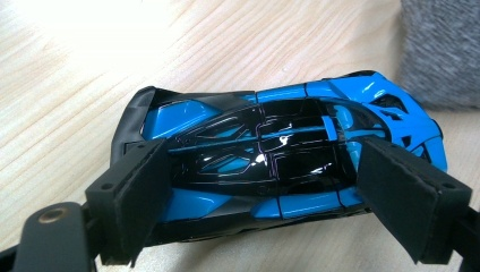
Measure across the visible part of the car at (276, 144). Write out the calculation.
Physical span ≈ 5.5 cm
Endpoints: (270, 89), (285, 225)
Apparent span = √((285 - 270)² + (225 - 89)²) = 137 px
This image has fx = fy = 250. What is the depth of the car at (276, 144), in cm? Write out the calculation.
Depth = focal length · physical span / apparent span = 250 · 5.5 / 137 = 10.0 cm
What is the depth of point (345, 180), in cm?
9.1
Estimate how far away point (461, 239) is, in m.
0.056
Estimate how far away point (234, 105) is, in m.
0.103
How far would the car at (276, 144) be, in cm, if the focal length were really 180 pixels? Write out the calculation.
Depth = focal length · physical span / apparent span = 180 · 5.5 / 137 = 7.2 cm
